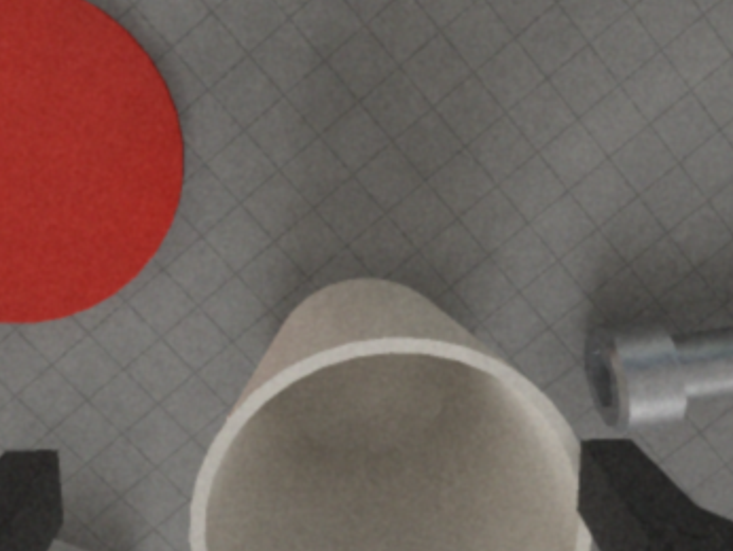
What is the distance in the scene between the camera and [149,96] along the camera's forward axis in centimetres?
20.3

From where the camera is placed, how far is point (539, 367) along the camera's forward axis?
240 mm

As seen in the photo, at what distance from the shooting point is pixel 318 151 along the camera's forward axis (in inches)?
8.47

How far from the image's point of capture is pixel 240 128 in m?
0.211

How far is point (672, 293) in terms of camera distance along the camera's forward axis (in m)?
0.236

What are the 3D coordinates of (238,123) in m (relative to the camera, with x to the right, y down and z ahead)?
(-0.037, -0.044, 0.211)

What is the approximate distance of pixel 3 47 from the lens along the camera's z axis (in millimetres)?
196

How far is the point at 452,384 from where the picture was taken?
23.3 centimetres

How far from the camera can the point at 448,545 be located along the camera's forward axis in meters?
0.201
